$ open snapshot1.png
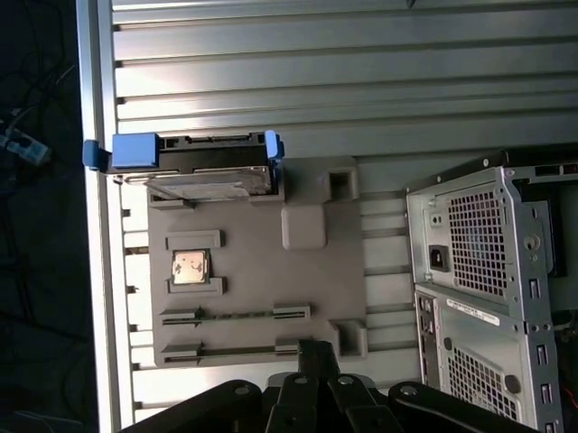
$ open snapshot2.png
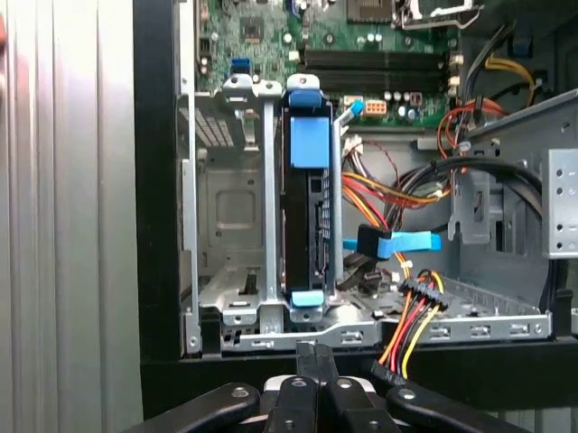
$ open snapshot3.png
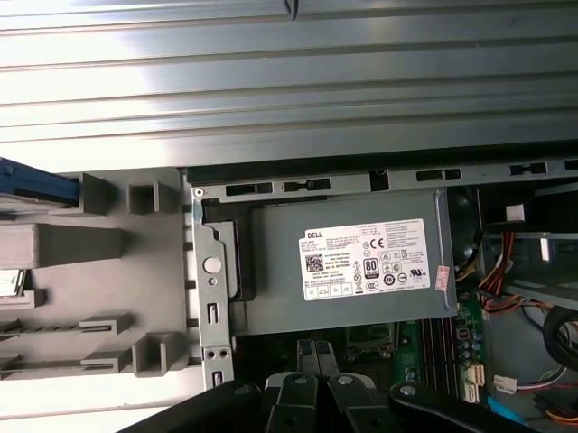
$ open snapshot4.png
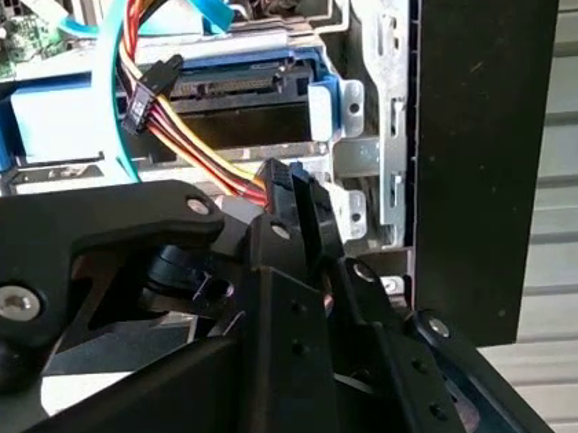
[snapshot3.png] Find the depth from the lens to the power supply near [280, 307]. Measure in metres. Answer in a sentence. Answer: Looking through the camera, the power supply near [280, 307] is about 0.214m away.
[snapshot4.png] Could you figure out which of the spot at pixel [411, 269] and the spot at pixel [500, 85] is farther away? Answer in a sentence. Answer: Seen from the camera, of the spot at pixel [411, 269] and the spot at pixel [500, 85] the further one is the spot at pixel [411, 269].
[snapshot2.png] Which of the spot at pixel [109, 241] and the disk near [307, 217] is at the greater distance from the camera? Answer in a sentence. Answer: Of the spot at pixel [109, 241] and the disk near [307, 217], the more distant from the viewpoint is the spot at pixel [109, 241].
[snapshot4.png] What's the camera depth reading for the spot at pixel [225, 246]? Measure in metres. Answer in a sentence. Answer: The distance from the camera to the spot at pixel [225, 246] is 0.117m.
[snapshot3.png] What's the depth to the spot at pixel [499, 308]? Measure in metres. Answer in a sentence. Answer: The spot at pixel [499, 308] lies at roughly 0.347m from the camera.
